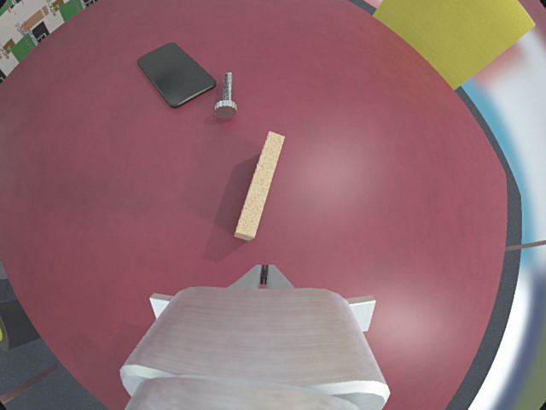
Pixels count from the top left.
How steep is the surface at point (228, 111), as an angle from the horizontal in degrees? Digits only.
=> 90
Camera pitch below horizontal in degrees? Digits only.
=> 72
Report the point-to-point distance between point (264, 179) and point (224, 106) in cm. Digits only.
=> 11.3
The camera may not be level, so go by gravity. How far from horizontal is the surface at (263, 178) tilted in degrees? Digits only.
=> 0
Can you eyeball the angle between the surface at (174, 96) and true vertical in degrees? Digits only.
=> 90
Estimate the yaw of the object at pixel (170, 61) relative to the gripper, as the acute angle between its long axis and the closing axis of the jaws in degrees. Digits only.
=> 49
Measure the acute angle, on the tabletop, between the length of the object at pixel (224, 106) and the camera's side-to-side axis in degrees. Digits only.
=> 87
